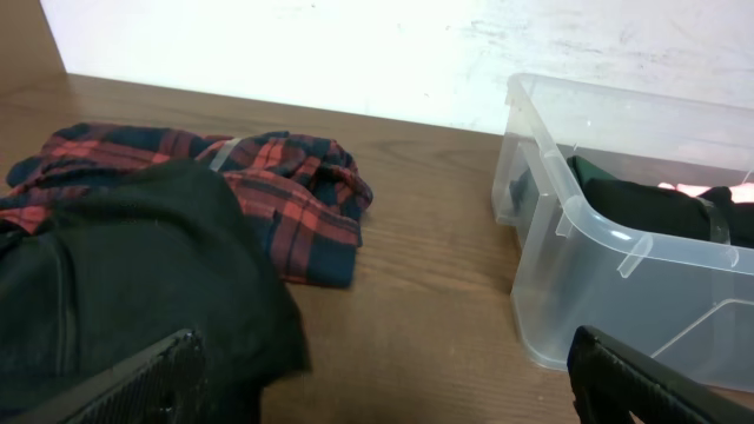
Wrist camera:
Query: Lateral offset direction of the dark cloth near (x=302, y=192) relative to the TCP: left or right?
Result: Left
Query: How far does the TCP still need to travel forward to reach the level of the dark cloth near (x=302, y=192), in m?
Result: 0.215 m
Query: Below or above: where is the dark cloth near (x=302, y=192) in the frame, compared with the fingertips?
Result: Above
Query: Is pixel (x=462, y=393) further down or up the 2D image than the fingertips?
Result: Down
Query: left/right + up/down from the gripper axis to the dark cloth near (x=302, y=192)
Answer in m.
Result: 0.063 m left, 0.050 m down
